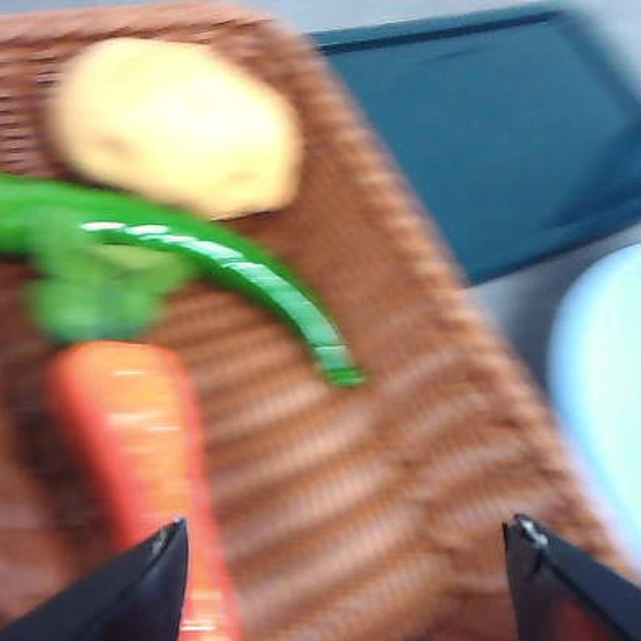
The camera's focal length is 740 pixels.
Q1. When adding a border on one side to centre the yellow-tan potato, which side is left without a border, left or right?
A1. Right.

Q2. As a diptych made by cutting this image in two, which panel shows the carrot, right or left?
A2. Left.

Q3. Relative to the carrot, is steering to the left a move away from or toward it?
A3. Toward.

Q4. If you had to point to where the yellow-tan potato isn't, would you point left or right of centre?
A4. Right.

